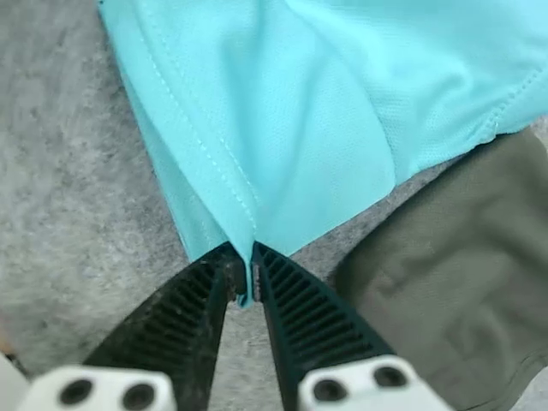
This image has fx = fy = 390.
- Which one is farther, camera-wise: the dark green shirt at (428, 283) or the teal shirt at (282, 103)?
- The dark green shirt.
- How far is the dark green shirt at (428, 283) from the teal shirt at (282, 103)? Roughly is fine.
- 131mm.
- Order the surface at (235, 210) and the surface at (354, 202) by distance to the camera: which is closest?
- The surface at (235, 210).
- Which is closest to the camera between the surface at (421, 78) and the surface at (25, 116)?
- The surface at (25, 116).
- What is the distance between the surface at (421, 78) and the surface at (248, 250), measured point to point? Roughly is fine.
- 105mm.
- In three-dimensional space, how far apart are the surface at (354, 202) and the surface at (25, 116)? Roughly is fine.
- 132mm.
